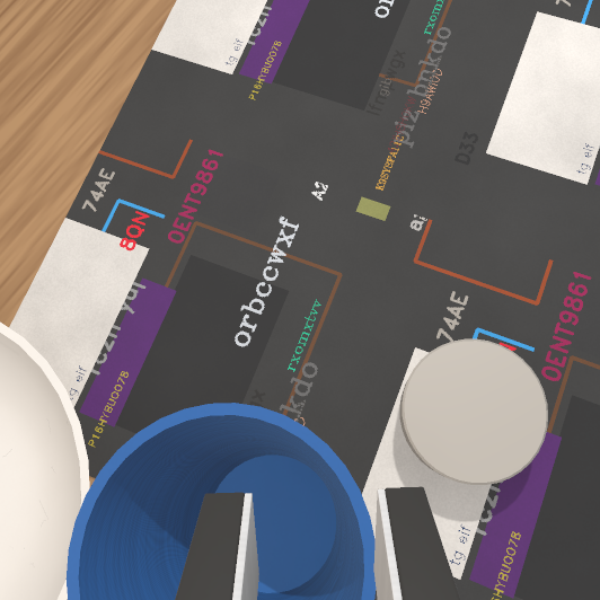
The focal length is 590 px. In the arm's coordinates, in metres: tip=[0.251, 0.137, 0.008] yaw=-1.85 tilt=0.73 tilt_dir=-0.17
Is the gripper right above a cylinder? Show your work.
Cylinder: pixel (474, 412)
Going straight down, the gripper lands at: (338, 498)
Error right in the image ≈ 0.045 m
Error up in the image ≈ 0.025 m
Image right, in the arm's axes = (cos(yaw), sin(yaw)) = (cos(-1.85), sin(-1.85)) = (-0.276, -0.961)
Image up, in the arm's axes = (-sin(yaw), cos(yaw)) = (0.961, -0.276)
Move = error right * image right + error up * image up = 0.045 * (-0.276, -0.961) + 0.025 * (0.961, -0.276) = (0.012, -0.050) m
Target = tip + move = (0.251, 0.137) + (0.012, -0.050) = (0.263, 0.087) m
Distance to move = sqrt(0.012^2 + (-0.050)^2) = 0.051 m
Lined up (within 0.02 m)? 0.051 >= 0.02, so no
